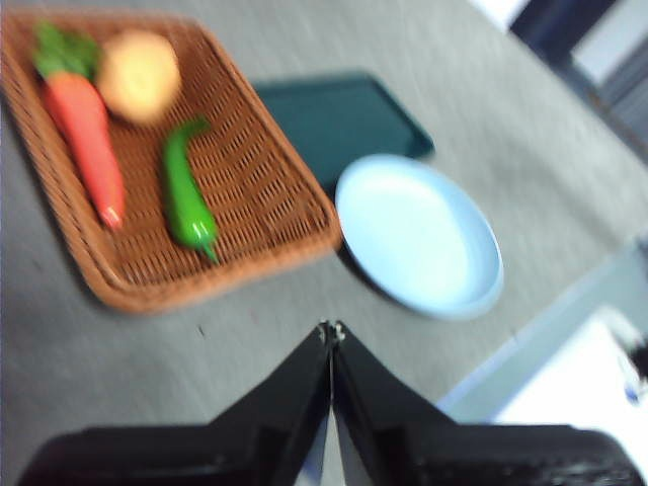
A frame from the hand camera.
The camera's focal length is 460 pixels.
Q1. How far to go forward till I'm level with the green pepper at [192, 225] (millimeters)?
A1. 225 millimeters ahead.

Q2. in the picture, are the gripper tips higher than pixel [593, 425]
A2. Yes.

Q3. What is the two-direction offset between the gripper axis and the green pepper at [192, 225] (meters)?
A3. Aligning the claw with the green pepper at [192, 225] in the gripper's own frame takes 0.106 meters left and 0.038 meters down.

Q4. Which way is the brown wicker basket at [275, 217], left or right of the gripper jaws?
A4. Looks like left.

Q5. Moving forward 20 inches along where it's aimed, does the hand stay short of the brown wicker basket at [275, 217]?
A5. No.

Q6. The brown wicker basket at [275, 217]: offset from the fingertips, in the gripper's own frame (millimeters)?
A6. Shift 51 millimeters left, 50 millimeters down and 286 millimeters forward.

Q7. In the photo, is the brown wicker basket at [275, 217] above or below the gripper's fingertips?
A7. The brown wicker basket at [275, 217] appears above the gripper's fingertips in the photo.

